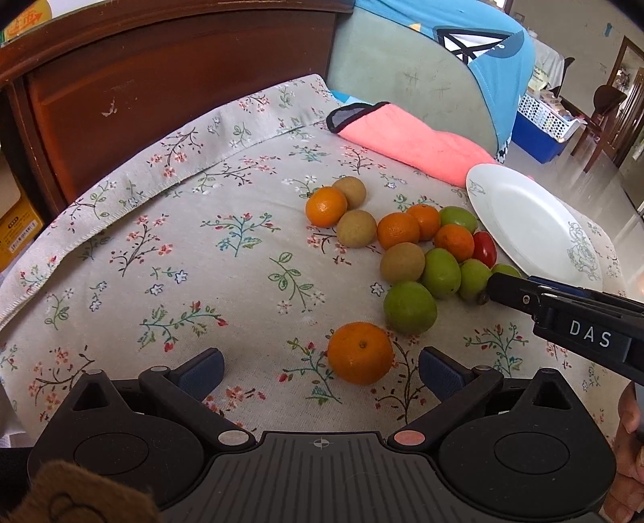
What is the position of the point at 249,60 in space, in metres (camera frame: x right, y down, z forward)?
(-0.086, -0.255, 0.277)

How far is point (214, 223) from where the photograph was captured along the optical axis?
0.215 metres

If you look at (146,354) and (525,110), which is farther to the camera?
(525,110)

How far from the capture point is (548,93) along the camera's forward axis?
43.47 inches

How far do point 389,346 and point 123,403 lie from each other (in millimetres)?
123

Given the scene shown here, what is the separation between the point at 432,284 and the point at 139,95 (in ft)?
0.944

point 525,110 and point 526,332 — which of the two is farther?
point 525,110

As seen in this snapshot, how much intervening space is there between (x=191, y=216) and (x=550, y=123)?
6.068ft

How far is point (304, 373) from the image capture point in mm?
158

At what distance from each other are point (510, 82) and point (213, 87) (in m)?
0.404

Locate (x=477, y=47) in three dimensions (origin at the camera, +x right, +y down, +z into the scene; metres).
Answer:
(0.223, -0.333, 0.294)

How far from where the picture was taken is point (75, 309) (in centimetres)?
15.4

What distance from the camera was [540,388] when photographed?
7.3cm

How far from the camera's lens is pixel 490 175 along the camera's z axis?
30.5cm

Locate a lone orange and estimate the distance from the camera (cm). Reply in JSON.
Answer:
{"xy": [360, 352], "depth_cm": 14.3}

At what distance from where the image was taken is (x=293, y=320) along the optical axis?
0.582 feet

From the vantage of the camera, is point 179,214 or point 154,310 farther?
point 179,214

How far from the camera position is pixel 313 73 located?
1.317 ft
